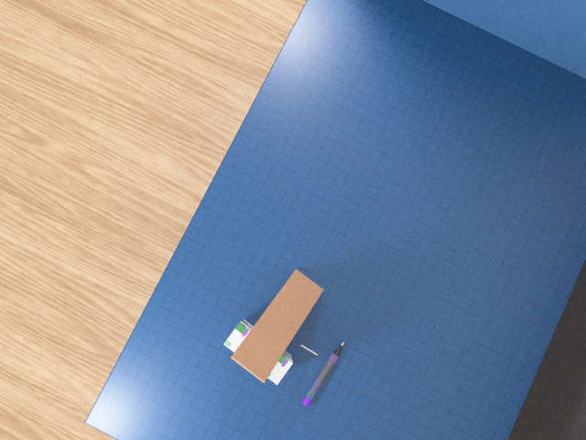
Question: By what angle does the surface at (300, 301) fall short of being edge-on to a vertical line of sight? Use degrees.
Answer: 46 degrees.

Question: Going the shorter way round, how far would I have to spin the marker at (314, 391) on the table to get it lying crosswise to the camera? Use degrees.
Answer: 57 degrees.

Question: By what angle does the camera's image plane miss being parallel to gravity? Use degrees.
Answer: 83 degrees.

